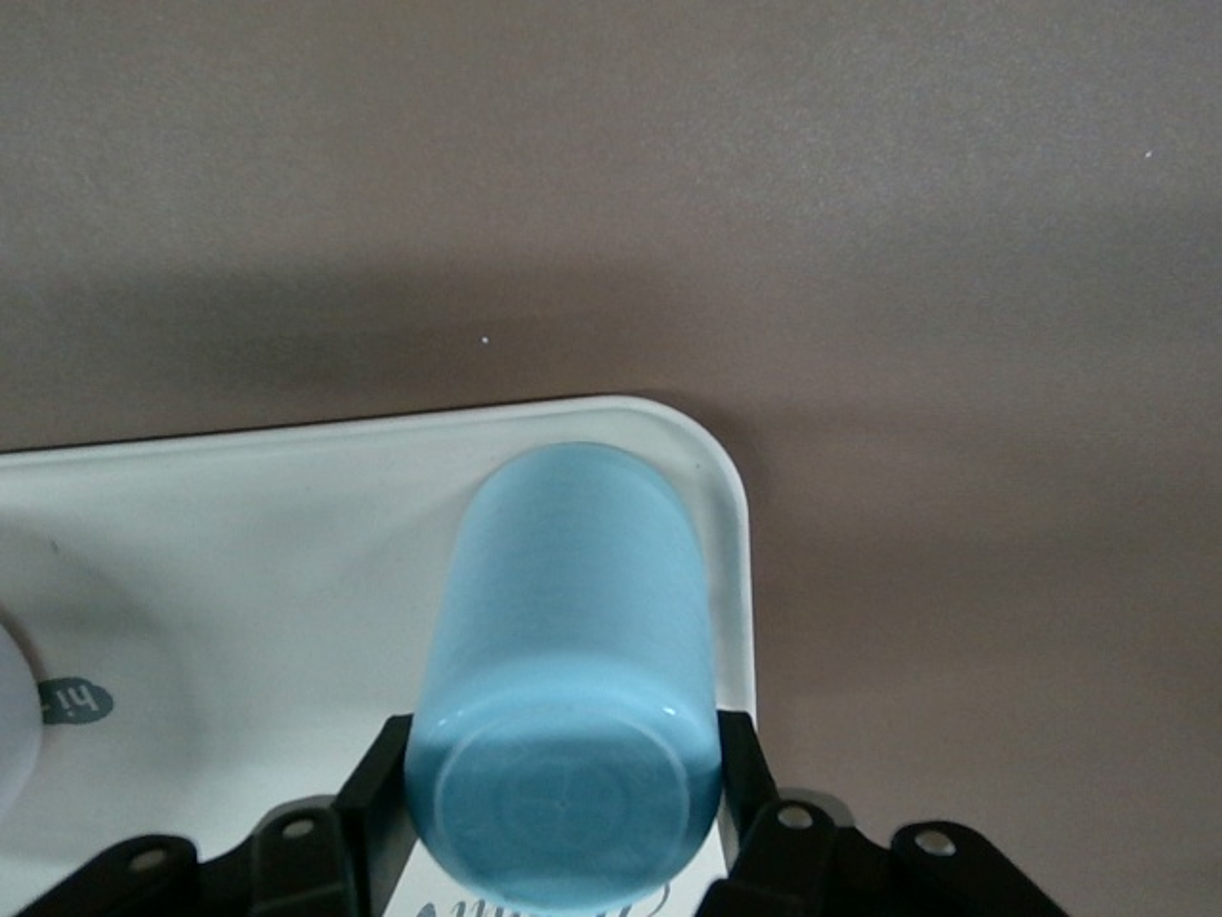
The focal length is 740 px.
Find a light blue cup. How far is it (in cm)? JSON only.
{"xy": [575, 633], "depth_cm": 13.1}
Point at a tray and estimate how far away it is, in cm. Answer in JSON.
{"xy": [231, 554], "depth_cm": 20.4}
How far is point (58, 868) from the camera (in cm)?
23.7
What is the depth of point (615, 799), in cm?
12.7
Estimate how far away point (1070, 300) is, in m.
0.19
